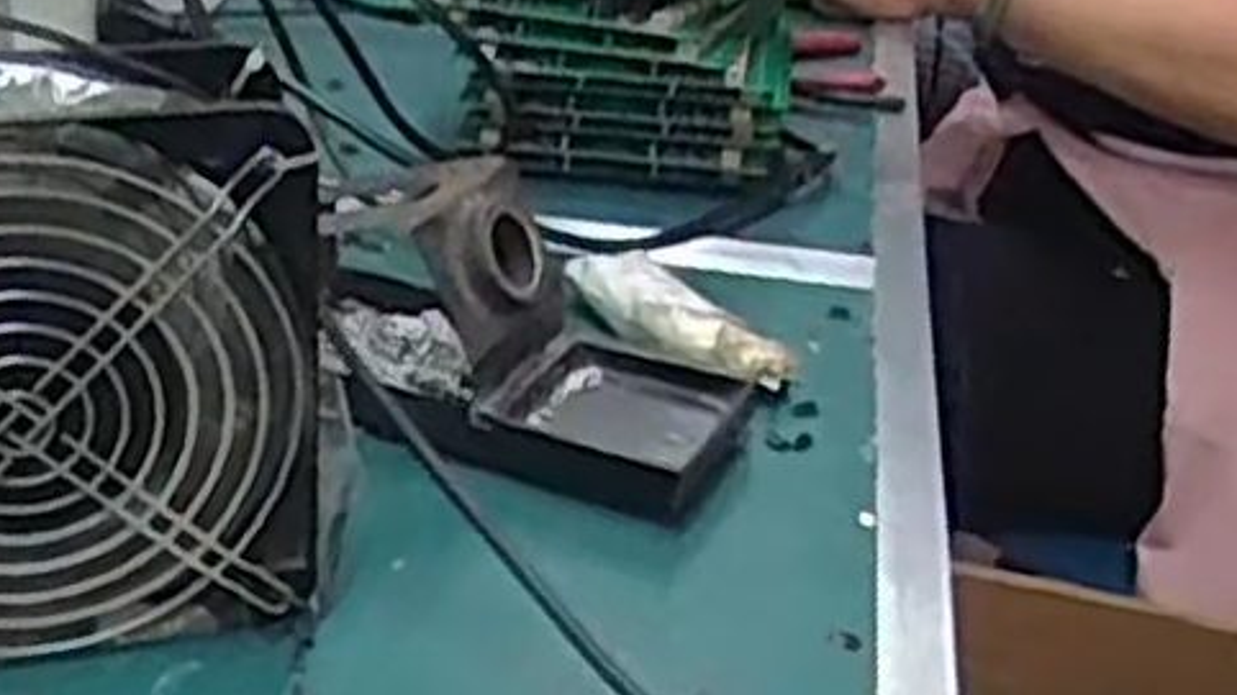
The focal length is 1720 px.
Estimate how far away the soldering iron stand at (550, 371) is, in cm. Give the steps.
Opposite edges: (340, 200), (687, 519)
True size: about 15.2 cm
Size in the image = sqrt((687 - 340)^2 + (519 - 200)^2) = 471 px
Distance = focal length * true size / size in the image = 1720 * 15.2 / 471 = 55.5 cm
